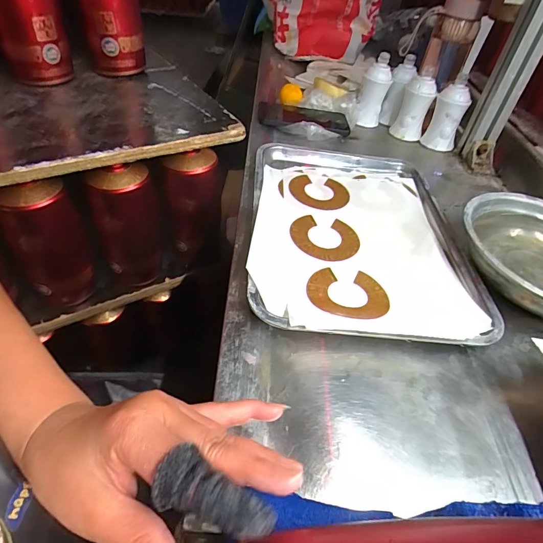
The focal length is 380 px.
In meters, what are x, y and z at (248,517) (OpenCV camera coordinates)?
(-0.010, 0.108, 0.165)

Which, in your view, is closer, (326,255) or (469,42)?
(326,255)

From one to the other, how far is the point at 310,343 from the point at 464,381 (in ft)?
0.480

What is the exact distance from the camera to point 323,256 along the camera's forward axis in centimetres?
43.7

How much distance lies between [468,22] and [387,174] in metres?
0.330

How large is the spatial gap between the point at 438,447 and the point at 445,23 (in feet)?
2.256

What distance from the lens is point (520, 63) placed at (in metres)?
0.565

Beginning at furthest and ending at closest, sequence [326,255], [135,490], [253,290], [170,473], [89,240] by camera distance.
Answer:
[89,240]
[326,255]
[253,290]
[135,490]
[170,473]

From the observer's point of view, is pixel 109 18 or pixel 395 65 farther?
pixel 395 65

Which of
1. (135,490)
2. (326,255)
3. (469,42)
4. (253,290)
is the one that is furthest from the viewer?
(469,42)

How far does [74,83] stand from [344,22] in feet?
2.212

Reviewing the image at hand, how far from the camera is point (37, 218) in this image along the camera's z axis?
1.433ft

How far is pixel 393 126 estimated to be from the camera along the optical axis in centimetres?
72.2

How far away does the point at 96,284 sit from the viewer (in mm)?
517

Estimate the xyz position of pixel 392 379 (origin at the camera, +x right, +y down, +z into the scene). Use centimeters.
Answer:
(10.8, 9.7, 33.7)

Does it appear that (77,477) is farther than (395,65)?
No

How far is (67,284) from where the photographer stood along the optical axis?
0.496 meters

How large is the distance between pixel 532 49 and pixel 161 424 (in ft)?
2.266

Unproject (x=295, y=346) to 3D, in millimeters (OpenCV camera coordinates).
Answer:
(22, 69, 348)

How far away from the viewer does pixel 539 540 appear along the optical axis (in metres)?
0.157

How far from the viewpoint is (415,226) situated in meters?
0.499

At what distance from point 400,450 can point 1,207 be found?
455 mm

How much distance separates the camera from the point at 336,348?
35.1 cm
